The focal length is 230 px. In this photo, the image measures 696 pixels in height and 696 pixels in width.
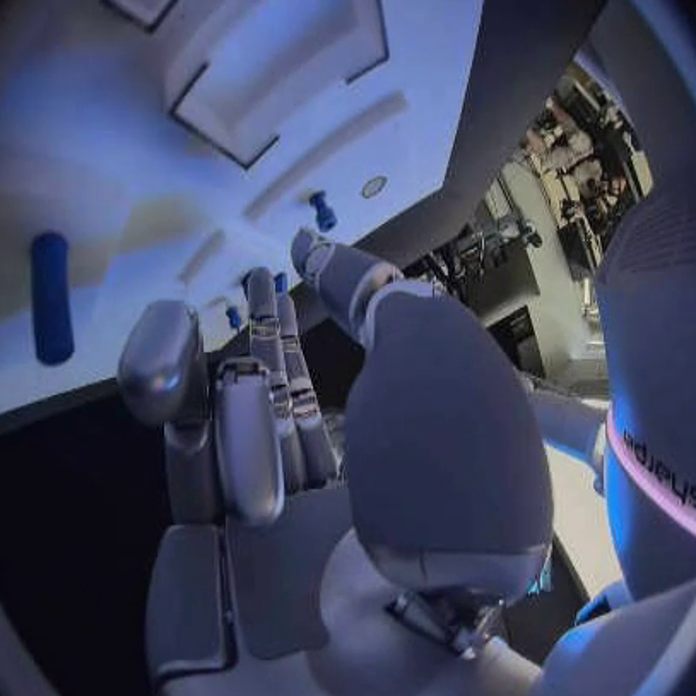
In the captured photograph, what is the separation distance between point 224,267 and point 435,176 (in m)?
0.221

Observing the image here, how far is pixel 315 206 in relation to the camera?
0.465 feet

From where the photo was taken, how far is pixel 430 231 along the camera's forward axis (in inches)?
16.60

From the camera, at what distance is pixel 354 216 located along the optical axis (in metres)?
0.203

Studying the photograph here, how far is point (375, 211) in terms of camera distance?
0.218 m

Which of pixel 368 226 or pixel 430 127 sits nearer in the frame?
pixel 430 127

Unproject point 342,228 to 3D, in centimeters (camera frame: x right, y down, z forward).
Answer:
(-0.5, -9.4, 21.4)

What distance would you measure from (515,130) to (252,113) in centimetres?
29.1

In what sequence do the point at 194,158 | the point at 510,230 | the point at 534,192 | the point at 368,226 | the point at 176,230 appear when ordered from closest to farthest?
1. the point at 194,158
2. the point at 176,230
3. the point at 368,226
4. the point at 510,230
5. the point at 534,192

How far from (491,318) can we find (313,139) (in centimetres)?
151.5

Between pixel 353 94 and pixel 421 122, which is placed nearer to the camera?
pixel 353 94

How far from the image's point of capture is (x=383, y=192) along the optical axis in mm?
188

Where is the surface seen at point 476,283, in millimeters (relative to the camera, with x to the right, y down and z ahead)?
(833, -339, 1337)

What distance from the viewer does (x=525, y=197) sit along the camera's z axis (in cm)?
190.0

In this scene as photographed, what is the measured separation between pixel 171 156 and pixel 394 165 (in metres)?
0.153

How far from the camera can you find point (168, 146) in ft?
0.196

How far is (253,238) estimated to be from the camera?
15.1 centimetres
